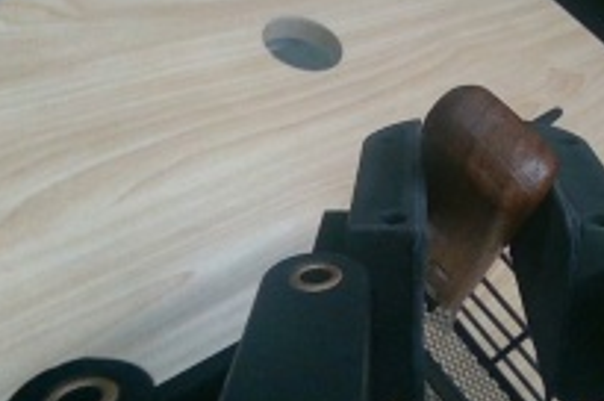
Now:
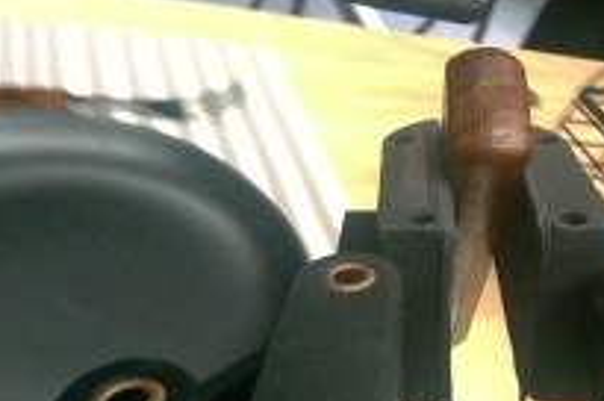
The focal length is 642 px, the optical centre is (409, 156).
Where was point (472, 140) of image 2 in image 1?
moved
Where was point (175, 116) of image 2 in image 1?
out of view
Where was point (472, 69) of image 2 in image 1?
moved
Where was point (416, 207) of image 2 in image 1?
on the gripper
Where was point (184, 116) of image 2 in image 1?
out of view
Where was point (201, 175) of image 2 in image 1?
out of view
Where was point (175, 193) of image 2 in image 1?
out of view
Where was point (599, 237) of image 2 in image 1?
on the gripper
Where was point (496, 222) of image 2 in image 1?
on the gripper
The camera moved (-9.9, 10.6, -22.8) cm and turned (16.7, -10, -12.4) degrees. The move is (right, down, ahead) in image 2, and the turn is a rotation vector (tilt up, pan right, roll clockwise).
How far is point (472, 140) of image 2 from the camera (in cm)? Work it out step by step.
Same point in image 1: it moved, so can't triangulate
Depth ≈ 8.8 cm
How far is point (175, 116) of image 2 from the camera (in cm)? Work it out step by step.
Same point in image 1: out of view, so can't triangulate
Depth ≈ 39.9 cm
